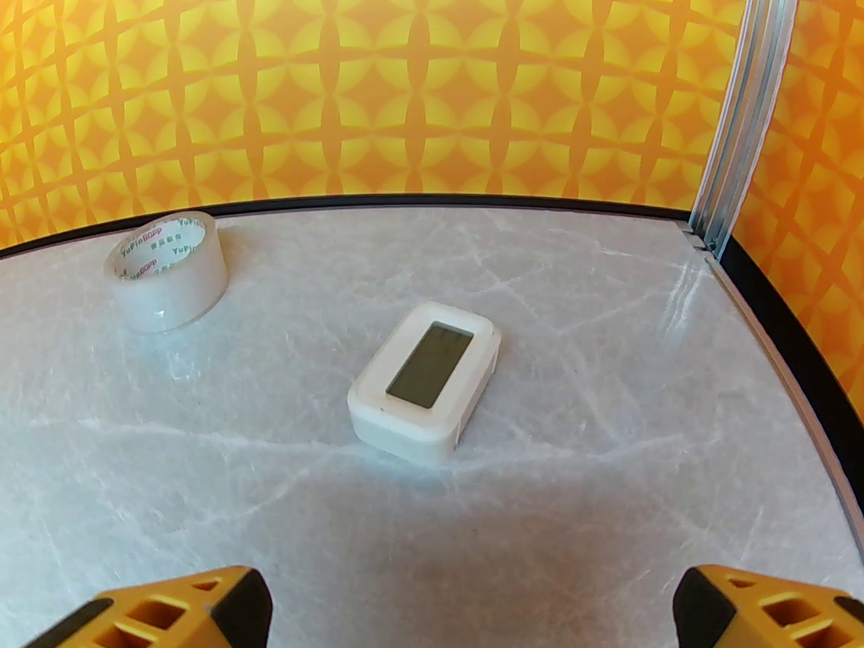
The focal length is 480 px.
The axial distance from the jaws to the white rectangular plastic gadget @ (425, 382) is 14.0cm.
To line the gripper up with the white rectangular plastic gadget @ (425, 382), it needs to move 1.9cm left.
